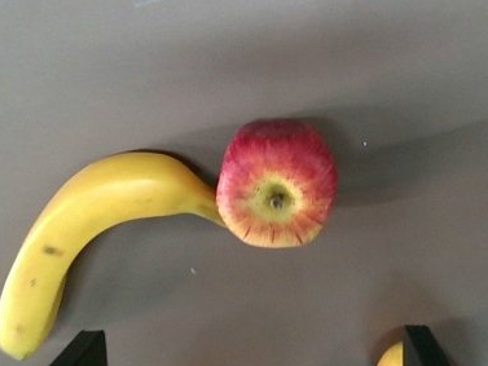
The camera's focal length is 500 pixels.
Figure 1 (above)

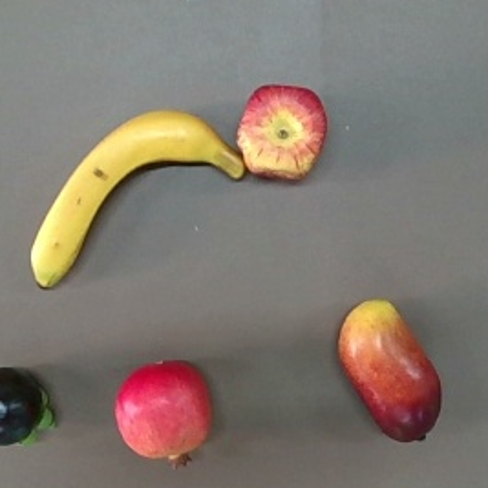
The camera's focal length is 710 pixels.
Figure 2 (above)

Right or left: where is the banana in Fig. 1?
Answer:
left
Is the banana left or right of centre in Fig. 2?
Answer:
left
